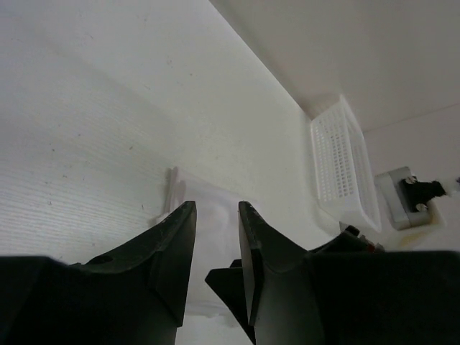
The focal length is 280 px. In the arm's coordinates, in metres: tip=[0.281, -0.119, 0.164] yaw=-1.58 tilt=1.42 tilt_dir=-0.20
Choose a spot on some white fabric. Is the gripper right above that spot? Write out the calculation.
White fabric: pixel (216, 249)
Spot straight below the gripper: (76, 244)
Offset right in the picture ≈ 0.180 m
Offset up in the picture ≈ 0.025 m
Picture right, in the arm's axes = (cos(yaw), sin(yaw)) = (cos(-1.58), sin(-1.58)) = (-0.009, -1.000)
Picture up, in the arm's axes = (-sin(yaw), cos(yaw)) = (1.000, -0.009)
Move = offset right · picture right + offset up · picture up = 0.180 · (-0.009, -1.000) + 0.025 · (1.000, -0.009) = (0.023, -0.180) m
Target = tip + move = (0.281, -0.119) + (0.023, -0.180) = (0.304, -0.299) m
Length of the move = √(0.023² + (-0.180)²) = 0.181 m
Lined up (within 0.02 m)? 0.181 ≥ 0.02, so no
